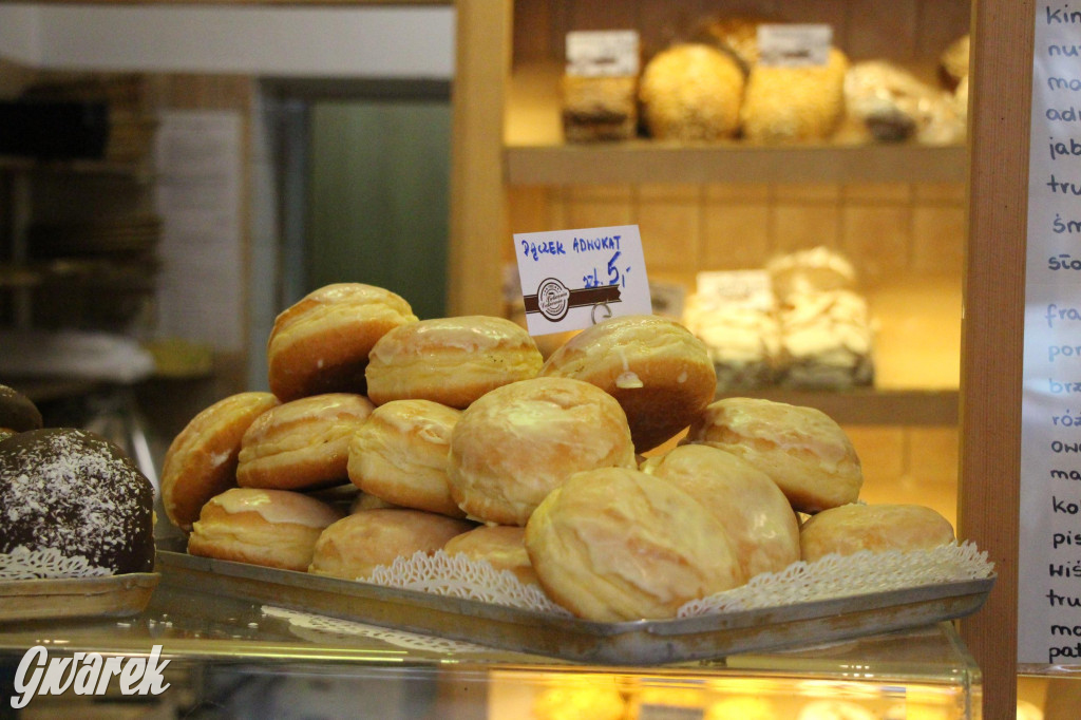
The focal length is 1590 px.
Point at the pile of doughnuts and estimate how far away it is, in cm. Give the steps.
Location: (518, 461)
Opposite edges: (188, 430), (950, 527)
Span in pixels = sqrt((950 - 188)^2 + (527 - 430)^2) = 768 px
Actual span ≈ 39.3 cm
Distance from the camera = focal length * actual span / span in pixels = 1590 * 39.3 / 768 = 81.4 cm
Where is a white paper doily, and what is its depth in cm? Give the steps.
Location: (739, 598)
Opposite edges: (363, 581), (990, 572)
Span in pixels = sqrt((990 - 363)^2 + (581 - 572)^2) = 627 px
Actual span ≈ 29.3 cm
Distance from the camera = focal length * actual span / span in pixels = 1590 * 29.3 / 627 = 74.3 cm
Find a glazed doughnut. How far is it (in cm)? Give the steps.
Location: (627, 546)
Opposite edges: (526, 531), (737, 564)
Span in pixels = sqrt((737 - 526)^2 + (564 - 531)^2) = 214 px
Actual span ≈ 9.4 cm
Distance from the camera = focal length * actual span / span in pixels = 1590 * 9.4 / 214 = 69.8 cm
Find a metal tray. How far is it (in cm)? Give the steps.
Location: (567, 628)
Opposite edges: (165, 576), (975, 609)
Span in pixels = sqrt((975 - 165)^2 + (609 - 576)^2) = 811 px
Actual span ≈ 36.7 cm
Distance from the camera = focal length * actual span / span in pixels = 1590 * 36.7 / 811 = 72.0 cm
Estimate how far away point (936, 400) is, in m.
1.582
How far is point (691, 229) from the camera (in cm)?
176.5
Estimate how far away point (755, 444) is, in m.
0.816
